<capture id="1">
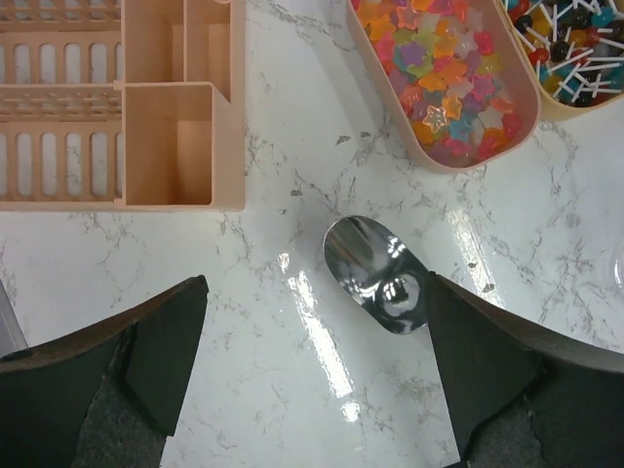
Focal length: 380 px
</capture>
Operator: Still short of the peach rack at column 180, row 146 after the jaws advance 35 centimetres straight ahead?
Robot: no
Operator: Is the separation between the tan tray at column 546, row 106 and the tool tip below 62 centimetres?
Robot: yes
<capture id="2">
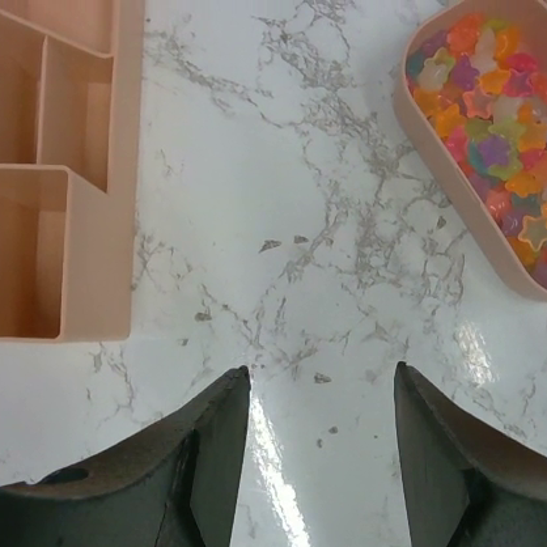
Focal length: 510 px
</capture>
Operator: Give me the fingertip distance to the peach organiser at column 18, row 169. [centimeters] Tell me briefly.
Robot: Estimated at 19.1 centimetres.
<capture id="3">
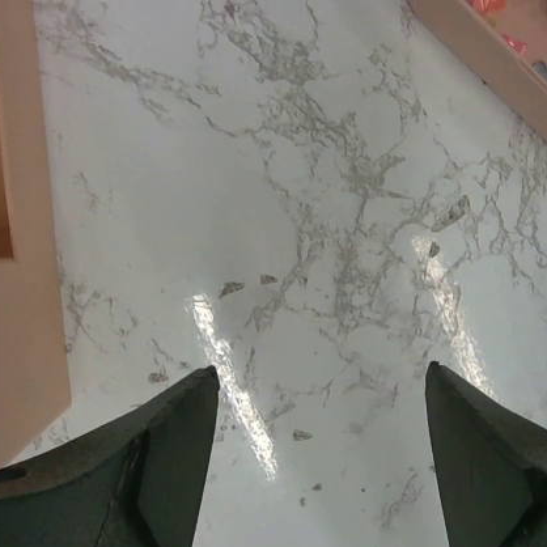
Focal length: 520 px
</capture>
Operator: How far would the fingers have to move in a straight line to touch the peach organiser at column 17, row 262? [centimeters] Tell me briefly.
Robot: 15.4 centimetres from the fingertips.
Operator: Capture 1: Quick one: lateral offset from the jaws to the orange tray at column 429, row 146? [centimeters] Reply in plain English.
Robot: Roughly 9.4 centimetres to the right for the orange tray at column 429, row 146.
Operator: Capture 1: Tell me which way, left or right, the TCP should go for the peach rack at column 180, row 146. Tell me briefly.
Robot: Left, that's it.
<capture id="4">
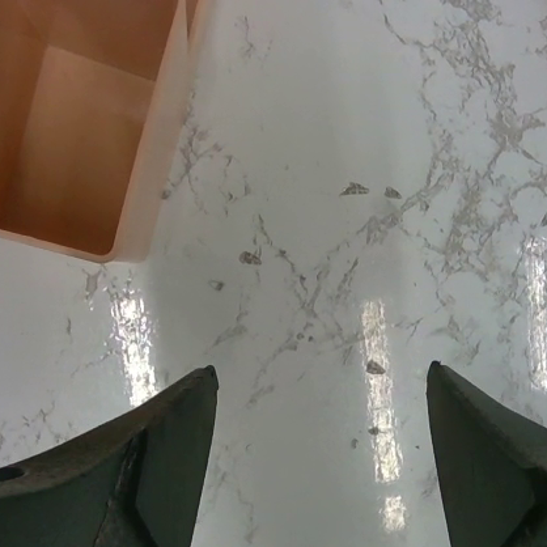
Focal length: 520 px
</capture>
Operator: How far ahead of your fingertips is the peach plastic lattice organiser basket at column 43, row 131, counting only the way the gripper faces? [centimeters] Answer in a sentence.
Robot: That'd be 12.1 centimetres.
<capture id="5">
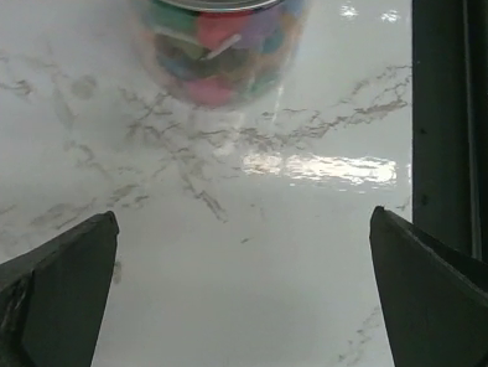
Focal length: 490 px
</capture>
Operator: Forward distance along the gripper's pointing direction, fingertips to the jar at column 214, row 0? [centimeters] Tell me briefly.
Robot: Still 5.8 centimetres.
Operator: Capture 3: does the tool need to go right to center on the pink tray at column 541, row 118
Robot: yes
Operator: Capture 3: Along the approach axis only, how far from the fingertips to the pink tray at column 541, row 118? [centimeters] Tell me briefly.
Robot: Looks like 15.9 centimetres.
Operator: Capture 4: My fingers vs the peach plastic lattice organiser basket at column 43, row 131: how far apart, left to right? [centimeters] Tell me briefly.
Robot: 12.0 centimetres to the left, approximately.
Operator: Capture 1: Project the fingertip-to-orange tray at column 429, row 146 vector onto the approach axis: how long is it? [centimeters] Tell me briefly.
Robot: 17.7 centimetres from the fingertips.
